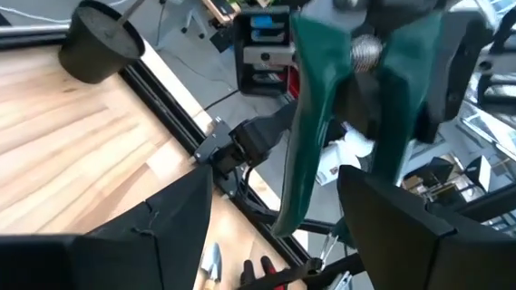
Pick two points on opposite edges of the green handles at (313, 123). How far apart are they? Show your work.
True span ~ 7.5 cm
Endpoints: (304, 217), (324, 25)
Span in the image = sqrt((324 - 304)**2 + (217 - 25)**2) = 193 px
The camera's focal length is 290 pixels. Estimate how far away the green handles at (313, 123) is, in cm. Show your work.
Distance from the camera = focal length * true span / span in the image = 290 * 7.5 / 193 = 11.3 cm
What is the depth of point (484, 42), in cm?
14.0
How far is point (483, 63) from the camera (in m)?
0.161
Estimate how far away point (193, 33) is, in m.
3.439
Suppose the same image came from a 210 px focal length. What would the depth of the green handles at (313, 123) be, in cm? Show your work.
Distance from the camera = focal length * true span / span in the image = 210 * 7.5 / 193 = 8.2 cm
